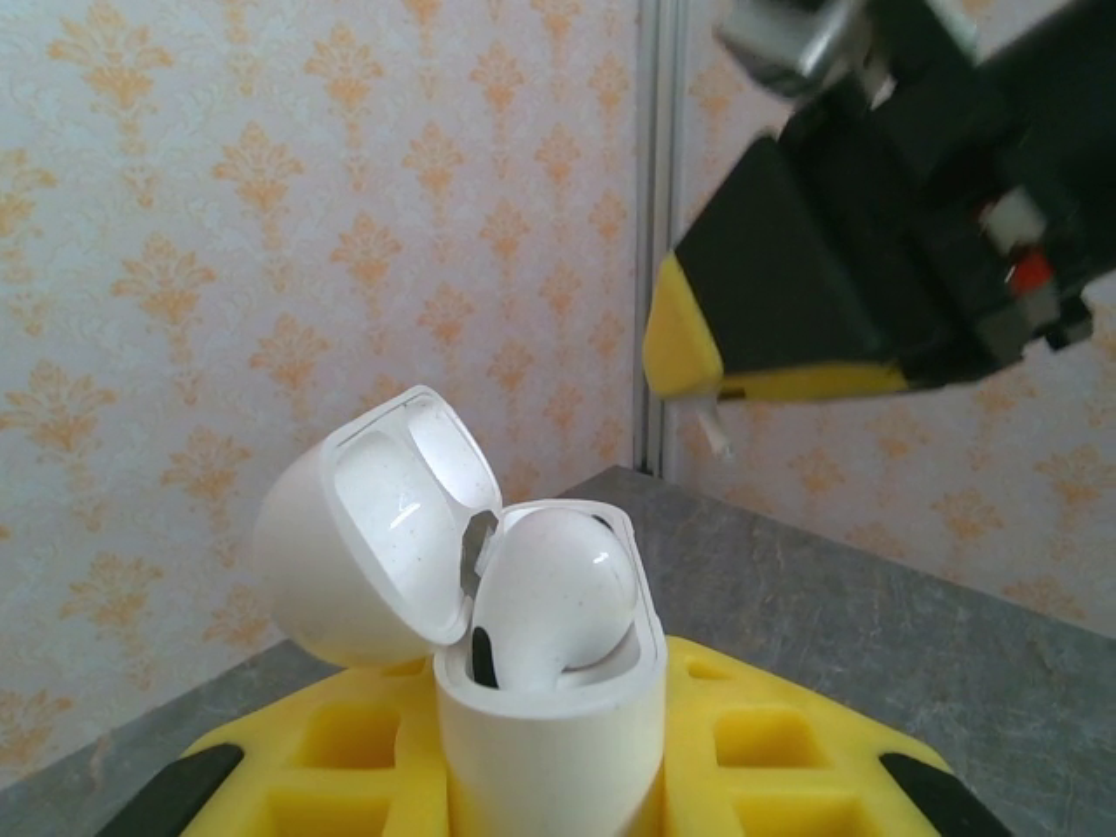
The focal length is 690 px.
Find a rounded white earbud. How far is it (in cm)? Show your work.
Location: (557, 593)
Edge pixels: (475, 599), (635, 599)
Span in pixels = 635 - 475 = 160 px
True span ≈ 1.5 cm
Depth = focal length * true span / span in pixels = 690 * 1.5 / 160 = 6.5 cm
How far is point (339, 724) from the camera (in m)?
0.070
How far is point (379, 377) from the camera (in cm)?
54.7
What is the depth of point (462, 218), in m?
0.570
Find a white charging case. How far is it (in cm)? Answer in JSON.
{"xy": [557, 714], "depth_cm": 5.2}
